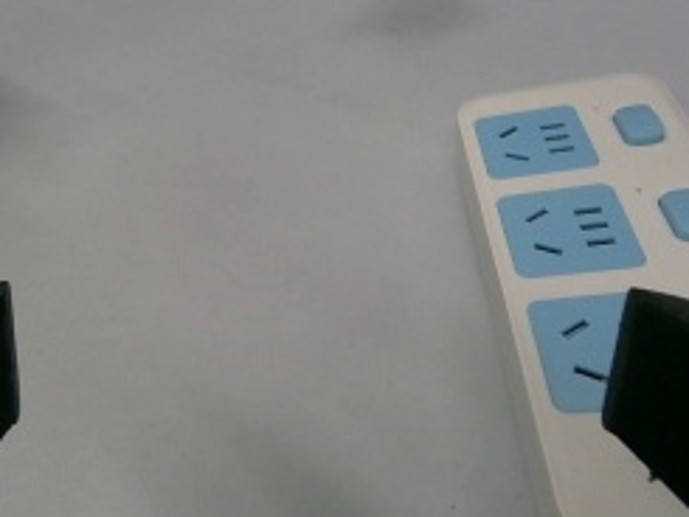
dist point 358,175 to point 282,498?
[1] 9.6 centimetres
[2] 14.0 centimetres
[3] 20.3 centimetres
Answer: 2
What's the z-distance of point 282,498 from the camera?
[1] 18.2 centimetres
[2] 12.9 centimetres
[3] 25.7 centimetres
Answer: 1
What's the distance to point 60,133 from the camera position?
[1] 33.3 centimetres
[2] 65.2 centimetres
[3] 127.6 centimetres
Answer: 1
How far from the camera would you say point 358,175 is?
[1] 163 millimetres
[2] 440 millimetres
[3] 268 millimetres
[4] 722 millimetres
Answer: 3
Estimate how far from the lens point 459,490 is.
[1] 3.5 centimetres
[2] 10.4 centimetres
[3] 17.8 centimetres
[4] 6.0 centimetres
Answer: 3
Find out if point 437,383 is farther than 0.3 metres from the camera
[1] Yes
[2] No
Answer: 2
